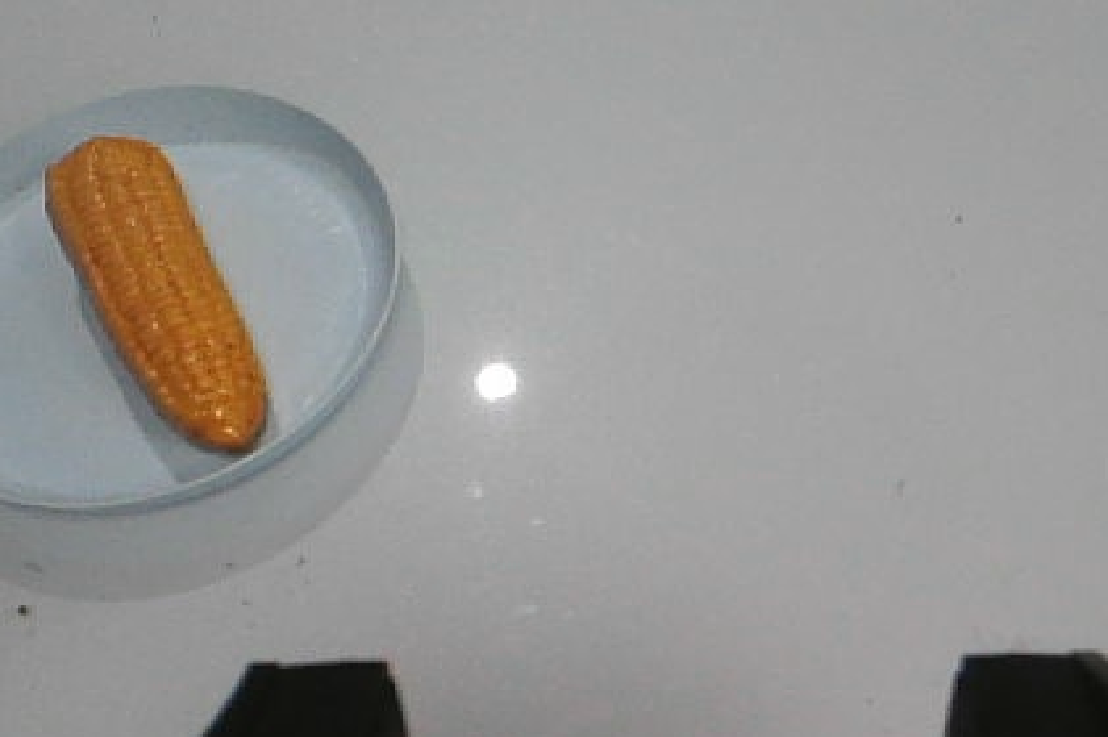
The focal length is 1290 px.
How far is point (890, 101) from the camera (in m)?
0.52
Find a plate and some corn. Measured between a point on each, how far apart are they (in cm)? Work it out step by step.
Plate: pixel (6, 390), depth ~ 45.9 cm
Corn: pixel (117, 206), depth ~ 44.8 cm
Difference across the image ~ 7.6 cm
Depth difference = 45.9 - 44.8 = 1.1 cm
Straight-line distance = sqrt(difference across the image**2 + depth difference**2) = sqrt(7.6**2 + 1.1**2) = 7.7 cm
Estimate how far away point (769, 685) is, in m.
0.40
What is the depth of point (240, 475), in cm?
42.8
